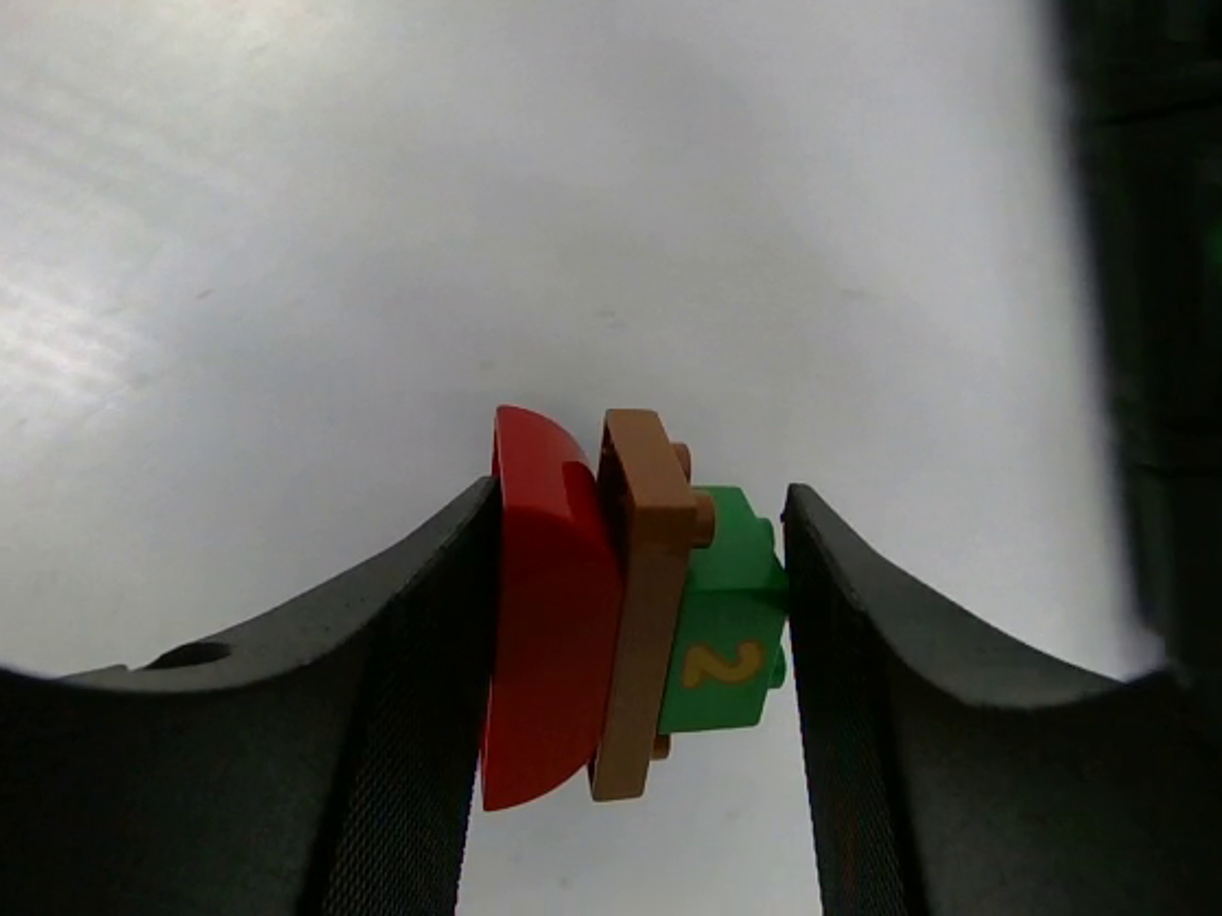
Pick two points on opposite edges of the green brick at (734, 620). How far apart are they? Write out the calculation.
Physical size ~ 3.8 cm
Edge pixels: (717, 729), (752, 509)
Size in pixels = sqrt((752 - 717)**2 + (729 - 509)**2) = 223 px
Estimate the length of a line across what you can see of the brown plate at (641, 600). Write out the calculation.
Physical size ~ 5.9 cm
Edge pixels: (649, 761), (659, 418)
Size in pixels = sqrt((659 - 649)**2 + (761 - 418)**2) = 343 px
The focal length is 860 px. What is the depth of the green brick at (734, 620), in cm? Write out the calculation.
Depth = focal length * physical size / size in pixels = 860 * 3.8 / 223 = 14.7 cm
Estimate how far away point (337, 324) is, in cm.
21.1
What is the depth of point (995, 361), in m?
0.31
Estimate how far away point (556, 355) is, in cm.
23.8
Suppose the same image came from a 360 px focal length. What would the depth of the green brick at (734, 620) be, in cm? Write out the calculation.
Depth = focal length * physical size / size in pixels = 360 * 3.8 / 223 = 6.1 cm
